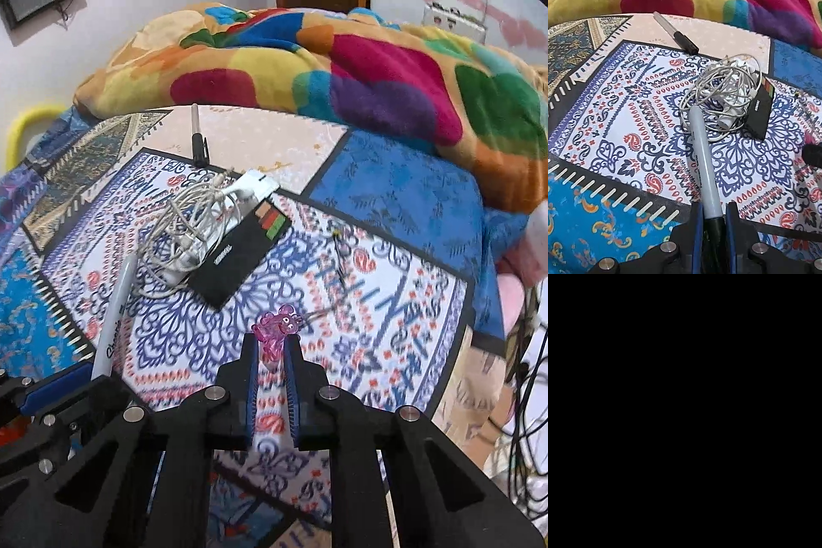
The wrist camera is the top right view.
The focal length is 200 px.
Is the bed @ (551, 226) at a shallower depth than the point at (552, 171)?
Yes.
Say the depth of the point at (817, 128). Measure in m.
Approx. 0.183 m.
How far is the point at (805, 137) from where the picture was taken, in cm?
Approx. 17.5 cm.
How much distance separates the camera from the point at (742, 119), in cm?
Approx. 17.1 cm.
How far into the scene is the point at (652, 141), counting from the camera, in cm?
Approx. 16.4 cm.
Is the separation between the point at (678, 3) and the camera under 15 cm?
No.
